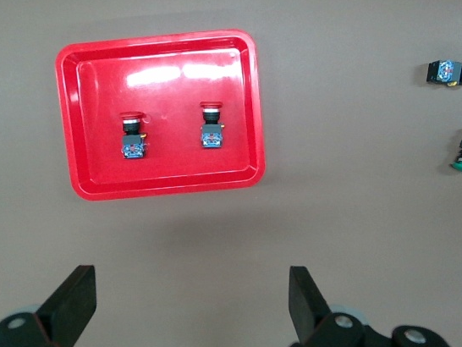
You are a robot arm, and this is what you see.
Operator: How far forward is the red tray at (162, 75), measured from the fingertips along where the gripper points?
A. 263 mm
B. 658 mm
C. 415 mm
D. 166 mm
Robot: C. 415 mm
Operator: Looking at the image, how far left or right of the fingertips is the red tray at (162, 75)?
A. right 80 mm
B. left 80 mm
Robot: B. left 80 mm
Operator: How much higher or lower than the tool line is the red tray at (162, 75), as seen by the wrist camera?
A. down 153 mm
B. up 153 mm
Robot: B. up 153 mm
